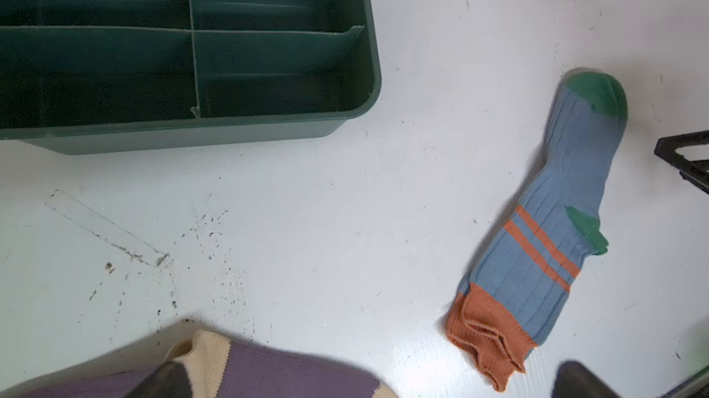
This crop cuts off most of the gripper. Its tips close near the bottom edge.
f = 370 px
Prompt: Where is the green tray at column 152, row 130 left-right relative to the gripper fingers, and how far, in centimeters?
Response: left: 12.7

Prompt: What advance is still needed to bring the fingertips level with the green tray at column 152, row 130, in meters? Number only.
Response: 0.144

